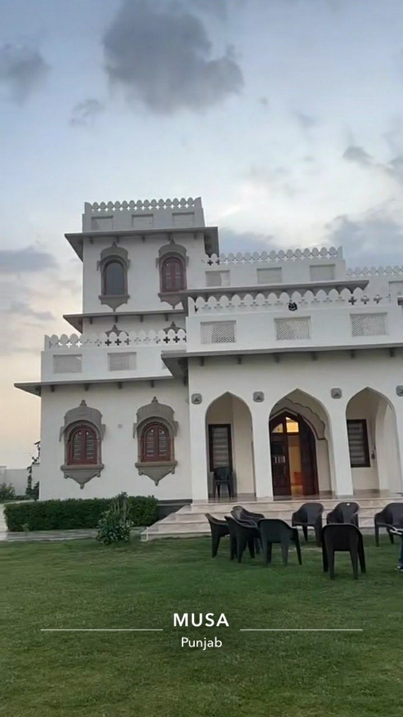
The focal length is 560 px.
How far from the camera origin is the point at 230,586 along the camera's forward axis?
604 centimetres

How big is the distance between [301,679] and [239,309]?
10.6 meters

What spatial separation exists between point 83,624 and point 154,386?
36.0ft

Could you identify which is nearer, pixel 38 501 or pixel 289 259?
pixel 38 501

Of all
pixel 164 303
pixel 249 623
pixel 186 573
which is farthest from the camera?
pixel 164 303

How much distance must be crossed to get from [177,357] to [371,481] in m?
6.16

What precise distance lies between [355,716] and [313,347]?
403 inches

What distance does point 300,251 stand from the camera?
17984 mm

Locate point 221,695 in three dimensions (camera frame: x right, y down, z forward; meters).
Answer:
(0.12, 1.98, 3.29)

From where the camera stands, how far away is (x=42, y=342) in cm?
1614

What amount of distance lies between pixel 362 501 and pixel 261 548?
15.6 feet

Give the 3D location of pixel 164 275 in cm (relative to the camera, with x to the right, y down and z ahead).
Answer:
(-127, -287, 1938)

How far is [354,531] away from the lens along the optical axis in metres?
6.51

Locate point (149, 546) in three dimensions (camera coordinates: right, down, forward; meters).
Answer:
(-0.90, 3.28, 9.74)

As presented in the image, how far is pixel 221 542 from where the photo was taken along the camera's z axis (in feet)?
32.0

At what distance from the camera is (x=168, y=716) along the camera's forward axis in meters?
3.03

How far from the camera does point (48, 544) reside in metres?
10.9

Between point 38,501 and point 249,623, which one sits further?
point 38,501

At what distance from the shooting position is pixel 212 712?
3.06m

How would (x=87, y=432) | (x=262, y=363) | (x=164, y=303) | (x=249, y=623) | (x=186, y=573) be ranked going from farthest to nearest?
(x=164, y=303) → (x=87, y=432) → (x=262, y=363) → (x=186, y=573) → (x=249, y=623)

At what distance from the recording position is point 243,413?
15000 millimetres

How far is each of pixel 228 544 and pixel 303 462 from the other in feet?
18.7

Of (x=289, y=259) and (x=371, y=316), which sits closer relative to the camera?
(x=371, y=316)
